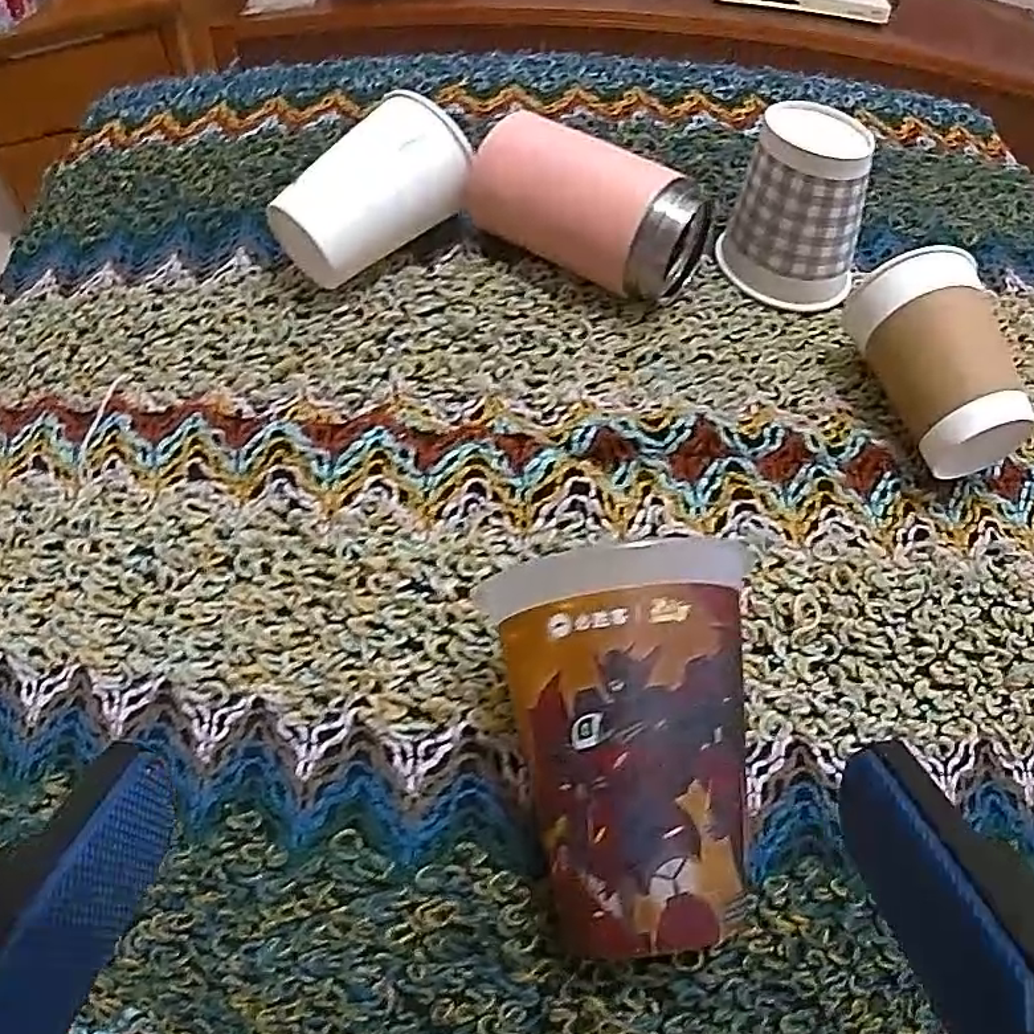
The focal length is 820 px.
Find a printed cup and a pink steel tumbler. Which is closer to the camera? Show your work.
Printed cup: at (634, 760), depth ~ 20.5 cm
Pink steel tumbler: at (580, 201), depth ~ 33.2 cm
Compare the depths: 20.5 < 33.2
Answer: printed cup
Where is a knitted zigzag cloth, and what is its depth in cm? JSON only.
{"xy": [258, 456], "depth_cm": 32.3}
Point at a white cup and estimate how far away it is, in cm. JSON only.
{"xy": [370, 191], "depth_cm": 33.8}
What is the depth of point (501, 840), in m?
0.26
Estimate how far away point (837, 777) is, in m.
0.27
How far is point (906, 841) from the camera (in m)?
0.09
